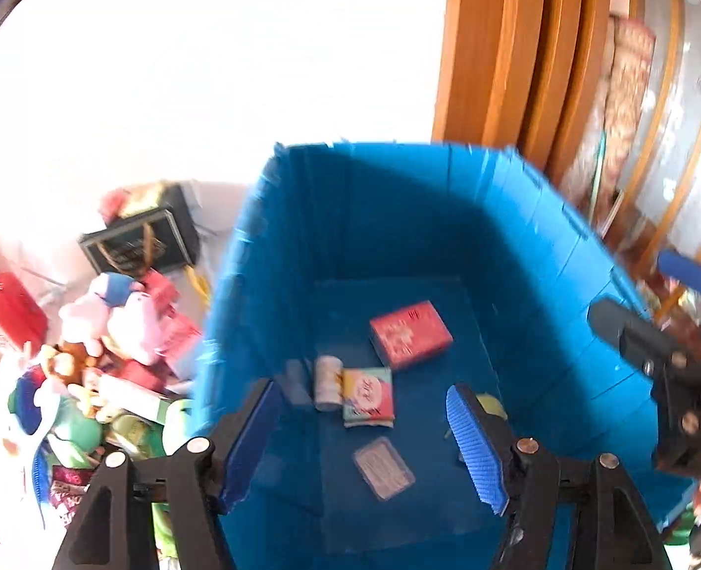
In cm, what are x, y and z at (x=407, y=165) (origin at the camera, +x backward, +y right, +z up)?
(-46.7, 9.1, 19.7)

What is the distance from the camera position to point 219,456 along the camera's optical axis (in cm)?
6.9

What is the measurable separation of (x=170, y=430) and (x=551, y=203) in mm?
578

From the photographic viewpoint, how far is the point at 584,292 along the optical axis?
28.2 cm

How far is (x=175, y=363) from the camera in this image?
0.420 m

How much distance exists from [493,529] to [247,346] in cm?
41.8

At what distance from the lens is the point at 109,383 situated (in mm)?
330

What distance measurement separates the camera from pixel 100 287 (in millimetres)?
420

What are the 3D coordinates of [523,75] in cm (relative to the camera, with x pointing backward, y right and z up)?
(-48.7, 38.4, 48.8)

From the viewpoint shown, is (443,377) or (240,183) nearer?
(443,377)

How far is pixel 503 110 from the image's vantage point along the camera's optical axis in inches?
21.88

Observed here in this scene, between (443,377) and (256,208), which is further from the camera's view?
(443,377)

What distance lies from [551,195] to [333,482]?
1.641ft

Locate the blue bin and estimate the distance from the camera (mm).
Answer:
[549, 248], 350 mm

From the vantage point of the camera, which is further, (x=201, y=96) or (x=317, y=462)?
(x=201, y=96)

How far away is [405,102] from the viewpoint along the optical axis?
2.125 feet

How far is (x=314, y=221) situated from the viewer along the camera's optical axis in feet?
1.731

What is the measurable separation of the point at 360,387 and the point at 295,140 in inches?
22.19
